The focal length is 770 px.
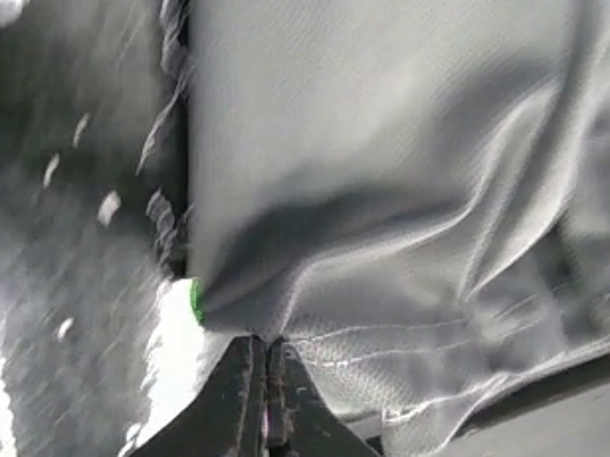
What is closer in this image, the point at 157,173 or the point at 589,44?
the point at 157,173

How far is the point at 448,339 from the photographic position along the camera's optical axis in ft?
0.658

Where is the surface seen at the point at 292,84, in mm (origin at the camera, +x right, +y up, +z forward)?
(-2, 26, 142)

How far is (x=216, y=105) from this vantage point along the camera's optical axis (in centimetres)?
14.2

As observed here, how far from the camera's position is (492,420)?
1.025 ft

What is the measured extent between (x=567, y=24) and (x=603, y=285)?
8.3cm

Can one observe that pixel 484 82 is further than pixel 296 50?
Yes

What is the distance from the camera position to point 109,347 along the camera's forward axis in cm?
17.2

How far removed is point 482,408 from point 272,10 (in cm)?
21.4

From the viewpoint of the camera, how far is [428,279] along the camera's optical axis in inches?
7.49

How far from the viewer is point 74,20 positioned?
0.407 feet

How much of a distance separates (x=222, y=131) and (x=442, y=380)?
0.312 ft

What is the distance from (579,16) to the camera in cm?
17.6

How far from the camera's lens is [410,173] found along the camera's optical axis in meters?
0.169

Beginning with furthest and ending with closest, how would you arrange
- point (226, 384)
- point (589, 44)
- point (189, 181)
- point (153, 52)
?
point (589, 44) > point (189, 181) > point (153, 52) > point (226, 384)

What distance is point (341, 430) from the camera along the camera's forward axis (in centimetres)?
9.6

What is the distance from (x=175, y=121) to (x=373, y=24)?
41 mm

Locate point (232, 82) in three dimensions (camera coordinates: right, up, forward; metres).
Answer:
(-0.013, 0.026, 0.138)

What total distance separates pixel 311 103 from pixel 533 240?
8.3cm

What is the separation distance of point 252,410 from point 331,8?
0.074 m

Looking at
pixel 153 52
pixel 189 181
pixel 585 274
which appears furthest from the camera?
pixel 585 274

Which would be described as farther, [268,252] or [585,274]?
[585,274]

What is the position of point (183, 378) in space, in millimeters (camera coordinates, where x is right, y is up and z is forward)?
(-31, -38, 192)
